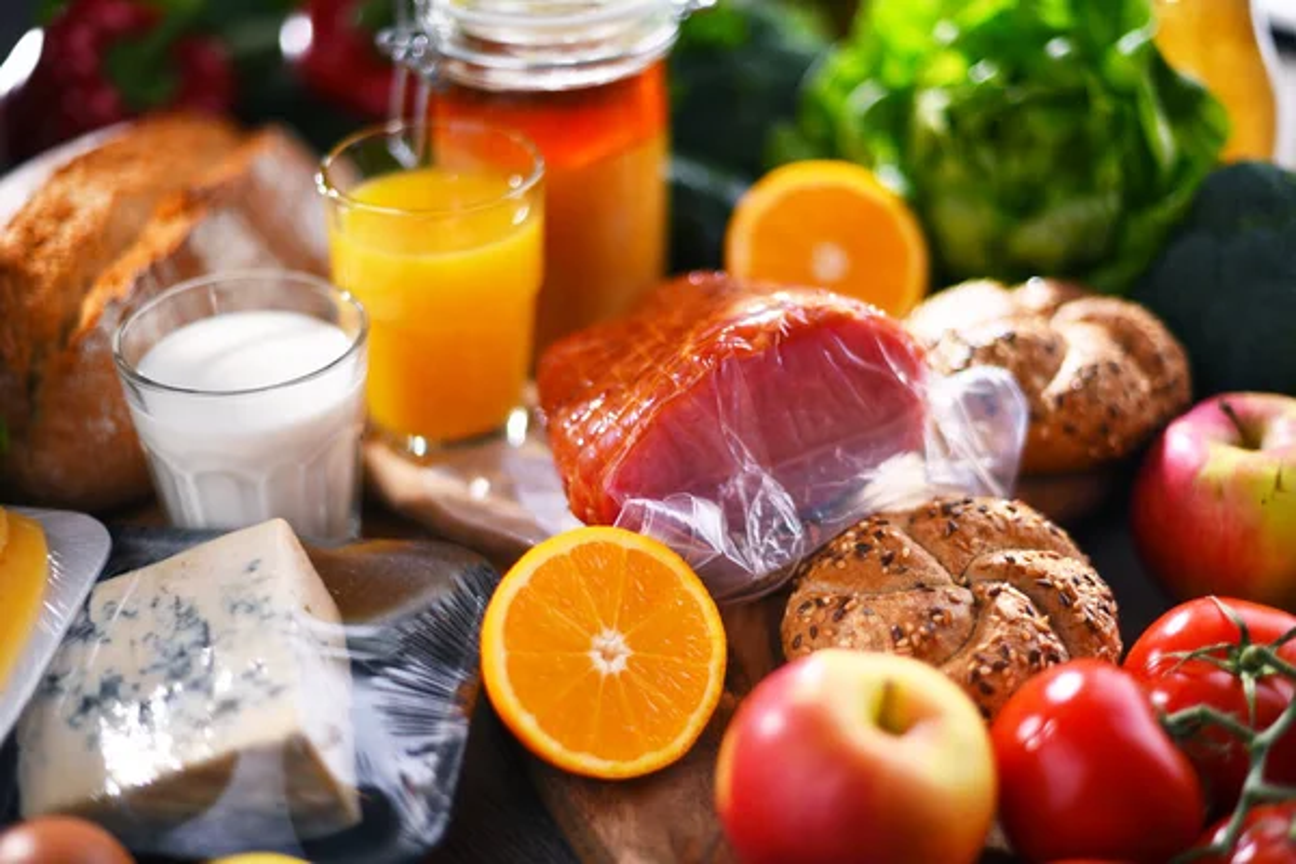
Quick one: is the glass of orange juice seen at (439, 273) under 10 cm wide?
1) No
2) Yes
2) Yes
Which one is deeper in the image, the glass of orange juice seen at (439, 273) or the blue cheese wedge seen at (199, 703)?
1) the glass of orange juice
2) the blue cheese wedge
1) the glass of orange juice
Could you tell me whether the blue cheese wedge seen at (199, 703) would fit into a gap 4 cm wide?
1) Yes
2) No
2) No
How long is the seeded bread roll seen at (955, 595), measured along its longest visible side?
1) 20.2 cm
2) 9.4 cm
2) 9.4 cm
